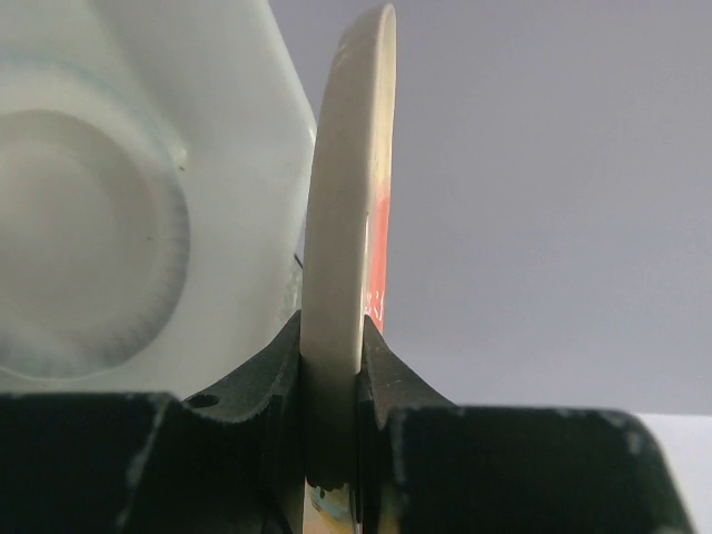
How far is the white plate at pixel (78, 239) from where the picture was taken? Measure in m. around 0.302 m
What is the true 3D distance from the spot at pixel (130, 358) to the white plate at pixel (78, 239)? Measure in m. around 0.091 m
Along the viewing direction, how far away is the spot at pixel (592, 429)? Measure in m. around 0.032 m
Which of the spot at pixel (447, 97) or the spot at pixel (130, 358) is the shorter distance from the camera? the spot at pixel (130, 358)
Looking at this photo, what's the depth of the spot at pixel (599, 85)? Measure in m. around 0.373 m
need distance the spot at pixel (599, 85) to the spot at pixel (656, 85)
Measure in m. around 0.045 m
